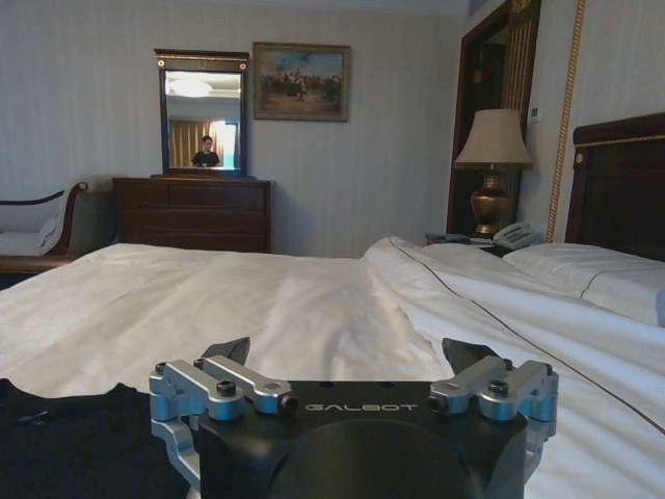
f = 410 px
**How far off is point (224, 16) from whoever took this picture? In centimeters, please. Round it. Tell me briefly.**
From the viewpoint of this photo, point (224, 16) is 325 centimeters away.

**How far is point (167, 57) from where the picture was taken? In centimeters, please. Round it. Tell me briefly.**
From the viewpoint of this photo, point (167, 57) is 324 centimeters away.

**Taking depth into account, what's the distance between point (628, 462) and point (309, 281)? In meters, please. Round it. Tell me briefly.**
Measured point to point, point (628, 462) and point (309, 281) are 0.88 meters apart.

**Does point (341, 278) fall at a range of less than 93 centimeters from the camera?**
No

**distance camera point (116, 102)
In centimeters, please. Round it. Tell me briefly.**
In this image, the depth of point (116, 102) is roughly 333 centimeters.

